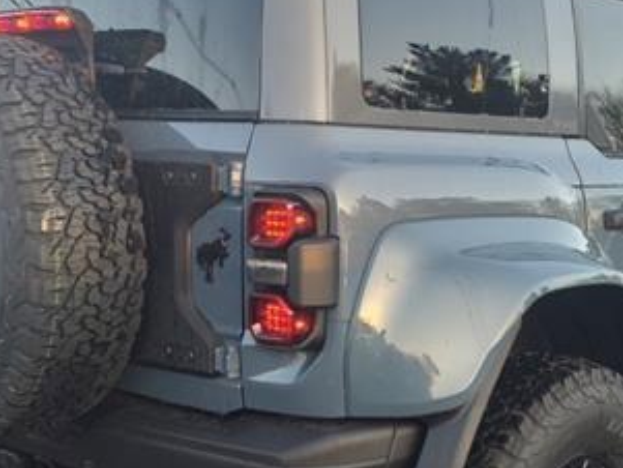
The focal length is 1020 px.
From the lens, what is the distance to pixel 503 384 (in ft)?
8.56

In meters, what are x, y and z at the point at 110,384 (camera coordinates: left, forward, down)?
(0.47, 2.41, 0.35)

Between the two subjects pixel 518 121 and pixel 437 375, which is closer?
pixel 437 375

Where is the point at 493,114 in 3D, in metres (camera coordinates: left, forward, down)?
(-0.49, 2.75, -0.32)

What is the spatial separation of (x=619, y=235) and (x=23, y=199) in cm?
170

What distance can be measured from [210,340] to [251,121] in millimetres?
510

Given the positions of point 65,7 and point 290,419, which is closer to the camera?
point 290,419

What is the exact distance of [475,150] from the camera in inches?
103

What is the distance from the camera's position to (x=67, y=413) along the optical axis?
2.37 meters

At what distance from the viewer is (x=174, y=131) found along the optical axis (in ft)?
8.20

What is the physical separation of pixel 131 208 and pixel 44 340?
35cm

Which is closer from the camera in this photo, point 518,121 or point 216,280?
point 216,280

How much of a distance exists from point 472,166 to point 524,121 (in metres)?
0.36

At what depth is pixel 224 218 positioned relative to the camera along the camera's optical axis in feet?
7.66

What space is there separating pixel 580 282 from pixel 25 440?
4.94ft

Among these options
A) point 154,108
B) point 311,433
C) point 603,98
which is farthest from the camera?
point 603,98

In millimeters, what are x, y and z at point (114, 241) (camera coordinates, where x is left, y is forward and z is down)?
(426, 2280, 19)

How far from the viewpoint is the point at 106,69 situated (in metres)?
2.81

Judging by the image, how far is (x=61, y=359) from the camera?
2.26 meters

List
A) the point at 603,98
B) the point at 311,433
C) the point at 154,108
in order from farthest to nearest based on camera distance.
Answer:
1. the point at 603,98
2. the point at 154,108
3. the point at 311,433

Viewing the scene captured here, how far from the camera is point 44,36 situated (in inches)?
108

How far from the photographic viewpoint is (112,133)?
2.37 m

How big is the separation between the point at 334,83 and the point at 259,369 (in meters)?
0.67
